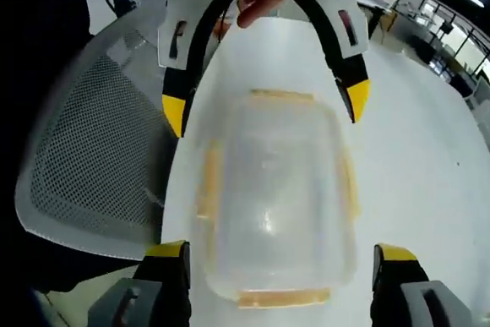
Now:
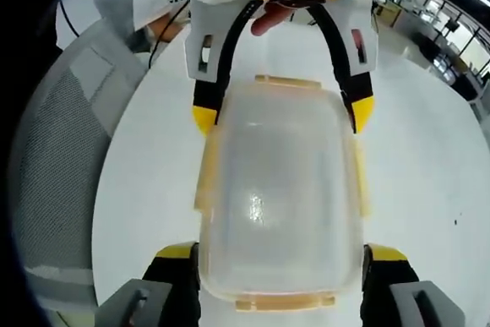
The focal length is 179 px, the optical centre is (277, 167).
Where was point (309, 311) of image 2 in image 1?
[388, 198]
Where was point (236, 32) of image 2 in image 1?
on the gripper
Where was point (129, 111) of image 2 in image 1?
[215, 66]
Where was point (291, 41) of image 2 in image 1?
hidden
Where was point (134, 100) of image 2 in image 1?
[217, 60]
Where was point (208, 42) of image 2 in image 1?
on the gripper
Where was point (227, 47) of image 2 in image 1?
on the gripper
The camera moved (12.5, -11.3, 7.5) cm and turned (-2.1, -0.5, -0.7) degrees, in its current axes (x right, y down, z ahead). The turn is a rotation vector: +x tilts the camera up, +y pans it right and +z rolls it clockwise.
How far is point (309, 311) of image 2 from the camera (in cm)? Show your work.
Match in image 1: (388, 198)
Lens distortion: too large to triangulate
Estimated depth ≈ 14.0 cm
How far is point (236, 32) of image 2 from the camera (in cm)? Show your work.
Match in image 1: it moves with the camera, so can't triangulate
Estimated depth ≈ 8.6 cm
